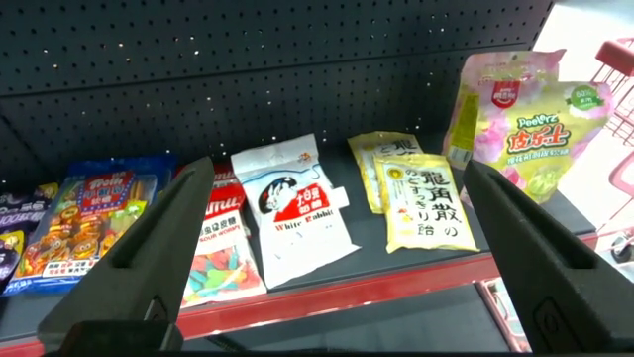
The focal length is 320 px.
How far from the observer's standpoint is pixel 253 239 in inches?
19.01

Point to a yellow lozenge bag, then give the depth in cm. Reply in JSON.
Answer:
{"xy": [426, 198], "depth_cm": 51.6}

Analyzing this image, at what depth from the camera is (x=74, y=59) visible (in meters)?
0.463

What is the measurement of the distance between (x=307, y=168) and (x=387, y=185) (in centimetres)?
13.4

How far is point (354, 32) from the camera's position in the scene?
1.695ft

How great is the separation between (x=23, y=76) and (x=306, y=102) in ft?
1.385

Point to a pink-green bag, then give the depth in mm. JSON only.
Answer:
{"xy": [521, 119], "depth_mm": 445}

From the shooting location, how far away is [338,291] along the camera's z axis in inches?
17.92

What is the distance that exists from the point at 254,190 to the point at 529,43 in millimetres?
562

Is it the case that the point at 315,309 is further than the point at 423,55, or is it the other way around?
the point at 423,55

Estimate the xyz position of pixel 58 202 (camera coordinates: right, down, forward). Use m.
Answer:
(-0.406, 0.028, 0.505)

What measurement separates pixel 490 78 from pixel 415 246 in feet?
0.905

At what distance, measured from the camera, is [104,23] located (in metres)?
0.442

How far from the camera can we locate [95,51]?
1.511 ft

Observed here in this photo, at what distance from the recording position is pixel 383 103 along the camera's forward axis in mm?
615

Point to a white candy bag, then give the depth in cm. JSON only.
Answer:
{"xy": [292, 208], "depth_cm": 48.6}

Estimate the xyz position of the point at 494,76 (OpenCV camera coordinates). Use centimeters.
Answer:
(26.7, -16.3, 48.6)

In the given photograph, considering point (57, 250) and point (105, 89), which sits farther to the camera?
point (105, 89)

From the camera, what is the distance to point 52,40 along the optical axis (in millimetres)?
443
